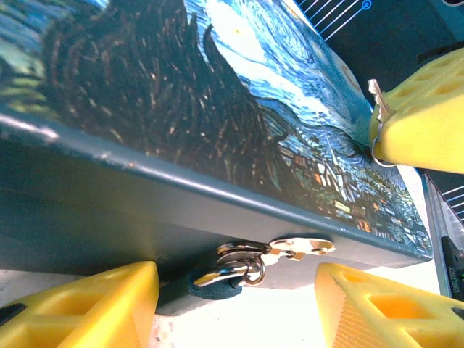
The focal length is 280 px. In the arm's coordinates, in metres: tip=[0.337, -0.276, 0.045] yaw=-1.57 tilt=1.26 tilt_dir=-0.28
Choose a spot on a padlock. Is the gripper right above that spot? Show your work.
Padlock: at (243, 258)
Going straight down, the gripper lands at: (235, 277)
Offset right in the image ≈ -0.010 m (as if seen from straight overhead; perspective puts the point's pixel right of the landing spot)
Offset up in the image ≈ -0.001 m
Image right, in the arm's axes = (cos(yaw), sin(yaw)) = (cos(-1.57), sin(-1.57)) = (0.001, -1.000)
Image up, in the arm's axes = (-sin(yaw), cos(yaw)) = (1.000, 0.001)
Move = offset right × image right + offset up × image up = -0.010 × (0.001, -1.000) + (-0.001) × (1.000, 0.001) = (-0.001, 0.010) m
Goal = tip + move = (0.337, -0.276) + (-0.001, 0.010) = (0.336, -0.266) m
Distance to move = √((-0.001)² + 0.010²) = 0.010 m
Lined up (within 0.02 m)? 0.010 < 0.02, so yes
